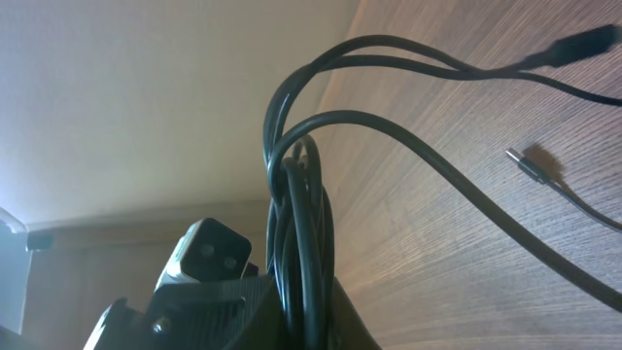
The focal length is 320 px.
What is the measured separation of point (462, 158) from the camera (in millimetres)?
306

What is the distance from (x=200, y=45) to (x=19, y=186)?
0.614 metres

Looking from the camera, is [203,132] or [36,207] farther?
[36,207]

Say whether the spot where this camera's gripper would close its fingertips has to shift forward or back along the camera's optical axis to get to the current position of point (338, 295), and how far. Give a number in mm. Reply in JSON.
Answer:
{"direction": "back", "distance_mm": 18}

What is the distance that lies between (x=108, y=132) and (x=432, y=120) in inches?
24.64

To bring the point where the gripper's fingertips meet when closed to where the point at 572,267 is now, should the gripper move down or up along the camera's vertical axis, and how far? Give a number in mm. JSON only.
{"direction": "down", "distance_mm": 28}

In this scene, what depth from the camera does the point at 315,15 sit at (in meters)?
0.498

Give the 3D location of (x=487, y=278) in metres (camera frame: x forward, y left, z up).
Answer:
(0.286, -0.165, -0.095)

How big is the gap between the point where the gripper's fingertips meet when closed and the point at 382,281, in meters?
0.414

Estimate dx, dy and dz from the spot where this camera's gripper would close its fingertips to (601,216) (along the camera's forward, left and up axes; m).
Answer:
(0.104, -0.187, 0.008)

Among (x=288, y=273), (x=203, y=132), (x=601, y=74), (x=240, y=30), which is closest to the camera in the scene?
(x=288, y=273)

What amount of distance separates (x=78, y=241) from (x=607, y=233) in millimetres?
1136

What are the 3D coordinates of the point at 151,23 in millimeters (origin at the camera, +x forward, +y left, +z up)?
(459, 230, 221)

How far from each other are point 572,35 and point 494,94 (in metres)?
0.067

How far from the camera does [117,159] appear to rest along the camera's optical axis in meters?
0.727

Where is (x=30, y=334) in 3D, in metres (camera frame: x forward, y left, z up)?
(0.815, 0.722, -0.417)

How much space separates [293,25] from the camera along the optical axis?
0.509 metres

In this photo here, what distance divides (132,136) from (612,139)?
741mm

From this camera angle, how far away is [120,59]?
503 mm

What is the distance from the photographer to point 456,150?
1.023ft

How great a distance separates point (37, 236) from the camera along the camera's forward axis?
2.967 ft

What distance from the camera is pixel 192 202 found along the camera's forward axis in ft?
3.193

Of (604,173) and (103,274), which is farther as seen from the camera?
(103,274)

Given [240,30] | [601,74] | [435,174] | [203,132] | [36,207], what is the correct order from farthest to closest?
[36,207]
[203,132]
[240,30]
[435,174]
[601,74]

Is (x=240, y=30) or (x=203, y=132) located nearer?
(x=240, y=30)

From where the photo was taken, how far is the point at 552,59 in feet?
0.719

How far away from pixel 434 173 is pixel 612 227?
16.4cm
